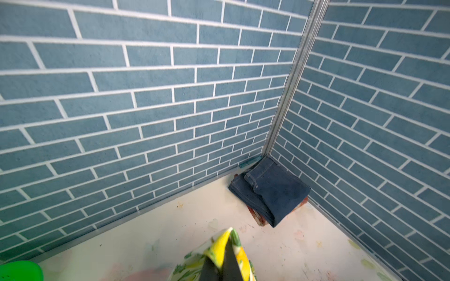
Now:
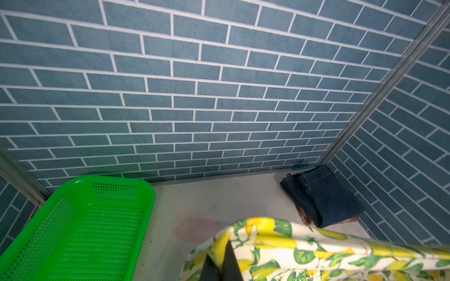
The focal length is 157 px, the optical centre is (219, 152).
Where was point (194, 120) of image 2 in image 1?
[83, 152]
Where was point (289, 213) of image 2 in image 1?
[242, 219]
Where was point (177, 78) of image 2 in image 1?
[13, 101]
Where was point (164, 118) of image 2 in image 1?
[27, 163]
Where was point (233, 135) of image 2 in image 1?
[153, 154]
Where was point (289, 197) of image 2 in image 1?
[240, 200]
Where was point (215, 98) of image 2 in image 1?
[103, 117]
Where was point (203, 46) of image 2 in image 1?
[36, 46]
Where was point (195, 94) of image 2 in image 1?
[65, 118]
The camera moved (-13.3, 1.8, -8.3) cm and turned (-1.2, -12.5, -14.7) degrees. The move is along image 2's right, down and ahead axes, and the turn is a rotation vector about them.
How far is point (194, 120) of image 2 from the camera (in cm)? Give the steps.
Same point in image 1: (83, 152)
Lens distortion: small
With the camera's turn undone = (83, 152) rotated by (1.2, 12.5, 14.7) degrees = (138, 123)
Disparity in x = 138 - 194 = -56 px
Pixels from centre = 138 - 219 = -81 px
Depth = (focal length * move right - pixels from centre * move ahead) / disparity = (157 * (-13.3) - (-81) * (-8.3)) / (-56) = (-2088.1 - 672.3) / (-56) = -2760.4 / (-56) = 49.3 cm
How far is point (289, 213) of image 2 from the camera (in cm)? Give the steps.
Same point in image 1: (242, 219)
Lens distortion: small, but non-square pixels can throw off triangulation
Depth by eye ≈ 62.9 cm
